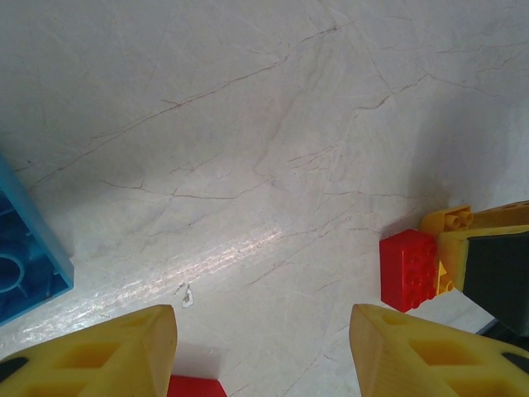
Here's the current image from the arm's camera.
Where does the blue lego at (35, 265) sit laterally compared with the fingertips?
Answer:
Left: 7.7 cm
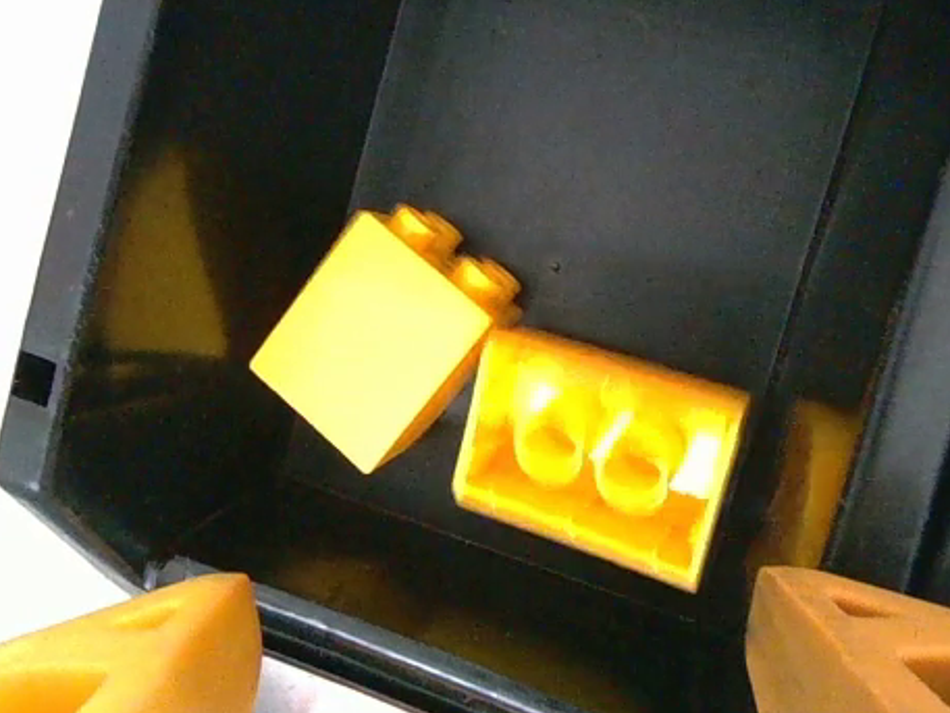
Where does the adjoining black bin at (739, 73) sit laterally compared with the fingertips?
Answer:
Right: 4.9 cm
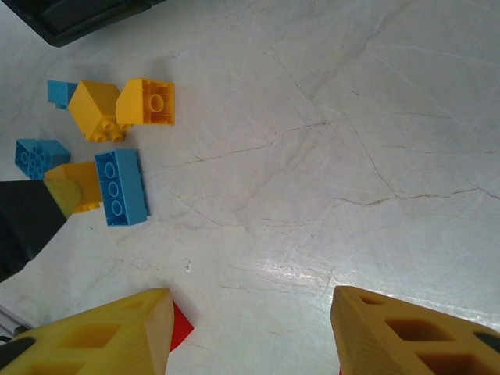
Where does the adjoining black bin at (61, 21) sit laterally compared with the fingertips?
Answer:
Left: 15.1 cm
